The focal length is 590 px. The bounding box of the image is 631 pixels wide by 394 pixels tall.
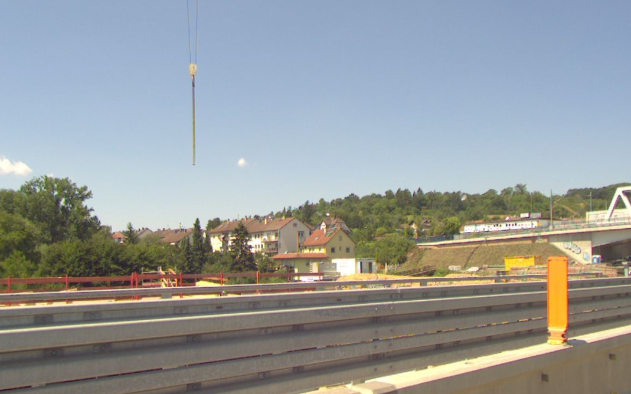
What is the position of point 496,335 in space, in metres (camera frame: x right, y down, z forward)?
(2.02, 1.52, 6.78)

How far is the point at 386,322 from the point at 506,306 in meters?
2.25

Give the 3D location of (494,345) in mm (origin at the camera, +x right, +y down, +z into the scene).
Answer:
(1947, 1578, 6592)

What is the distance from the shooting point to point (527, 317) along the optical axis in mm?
7189

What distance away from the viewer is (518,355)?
336 inches

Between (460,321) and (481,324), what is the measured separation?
44 centimetres

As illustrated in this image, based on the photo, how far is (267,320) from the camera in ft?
14.0

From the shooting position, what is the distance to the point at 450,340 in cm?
607

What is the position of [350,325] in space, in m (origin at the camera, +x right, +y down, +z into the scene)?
(0.30, 1.06, 4.98)

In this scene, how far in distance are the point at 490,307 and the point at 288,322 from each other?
3.06 m

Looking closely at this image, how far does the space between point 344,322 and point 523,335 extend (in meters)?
3.08

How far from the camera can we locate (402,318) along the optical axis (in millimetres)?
5558

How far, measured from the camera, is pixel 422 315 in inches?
229

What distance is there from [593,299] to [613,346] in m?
3.13

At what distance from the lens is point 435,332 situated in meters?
5.82

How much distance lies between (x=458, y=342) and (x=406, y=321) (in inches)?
39.7

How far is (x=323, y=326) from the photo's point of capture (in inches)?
188

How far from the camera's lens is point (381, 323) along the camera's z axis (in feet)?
17.3
